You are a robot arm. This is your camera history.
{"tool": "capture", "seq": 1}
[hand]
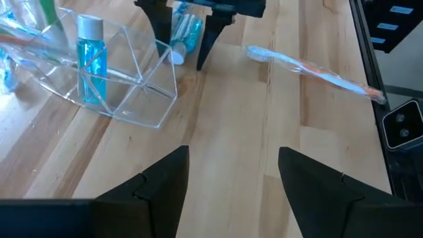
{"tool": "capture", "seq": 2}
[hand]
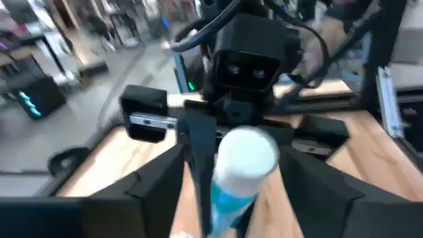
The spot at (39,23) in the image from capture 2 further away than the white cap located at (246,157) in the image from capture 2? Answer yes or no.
Yes.
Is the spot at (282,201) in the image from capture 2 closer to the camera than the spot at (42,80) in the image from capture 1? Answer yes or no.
No.
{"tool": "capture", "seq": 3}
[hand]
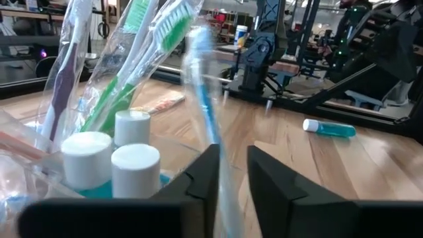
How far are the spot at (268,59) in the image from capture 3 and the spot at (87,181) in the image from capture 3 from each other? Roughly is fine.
Around 47 cm.
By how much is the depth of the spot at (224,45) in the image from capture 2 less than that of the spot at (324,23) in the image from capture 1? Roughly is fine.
23 cm.
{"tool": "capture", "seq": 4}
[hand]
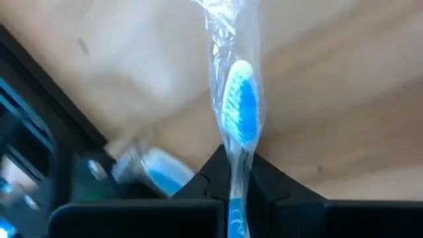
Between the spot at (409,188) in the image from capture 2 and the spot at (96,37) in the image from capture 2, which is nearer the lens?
The spot at (409,188) in the image from capture 2.
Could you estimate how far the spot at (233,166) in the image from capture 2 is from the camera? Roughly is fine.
Around 8 cm.
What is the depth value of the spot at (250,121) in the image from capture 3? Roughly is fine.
Around 43 cm.
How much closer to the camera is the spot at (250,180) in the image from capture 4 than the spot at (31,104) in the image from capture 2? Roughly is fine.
287 cm.
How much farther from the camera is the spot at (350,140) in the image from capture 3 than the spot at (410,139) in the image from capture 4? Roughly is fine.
33 cm.
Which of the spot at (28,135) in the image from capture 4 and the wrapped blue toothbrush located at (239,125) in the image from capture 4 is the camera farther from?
The spot at (28,135) in the image from capture 4.
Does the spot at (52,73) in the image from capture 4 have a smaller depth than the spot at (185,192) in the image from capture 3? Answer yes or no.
No.
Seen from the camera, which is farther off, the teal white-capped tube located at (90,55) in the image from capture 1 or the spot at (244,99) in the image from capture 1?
The spot at (244,99) in the image from capture 1.
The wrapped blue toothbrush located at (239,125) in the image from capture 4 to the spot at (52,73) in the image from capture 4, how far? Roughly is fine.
Around 11 cm.
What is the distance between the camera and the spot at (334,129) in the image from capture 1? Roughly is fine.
Around 26 cm.
